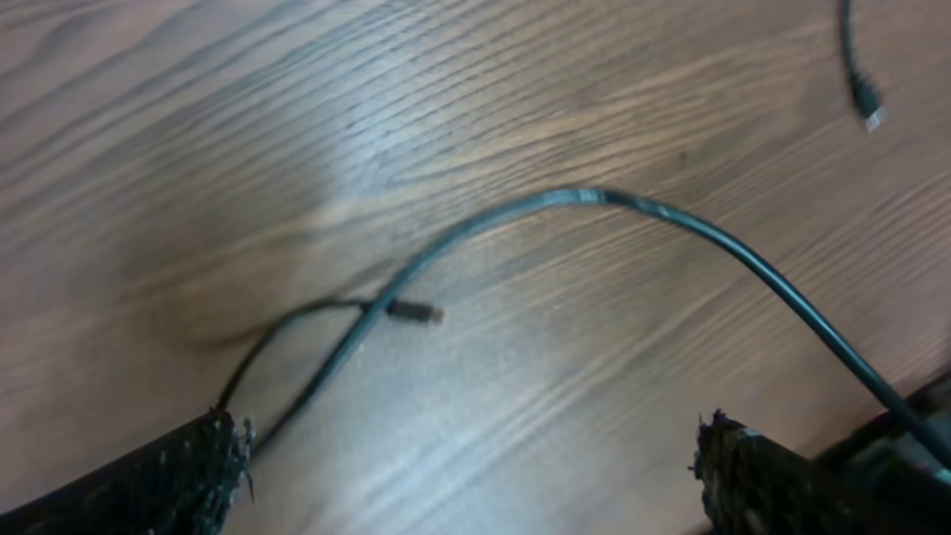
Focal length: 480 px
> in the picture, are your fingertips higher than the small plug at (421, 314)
No.
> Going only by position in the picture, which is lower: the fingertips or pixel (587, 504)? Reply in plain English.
In the picture, pixel (587, 504) appears lower than the fingertips.
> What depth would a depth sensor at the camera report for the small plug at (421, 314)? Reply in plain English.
The depth is 29.4 cm.
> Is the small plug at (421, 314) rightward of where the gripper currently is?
no
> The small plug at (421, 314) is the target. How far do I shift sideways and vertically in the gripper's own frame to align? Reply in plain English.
Go 3.3 cm left and 8.2 cm down.
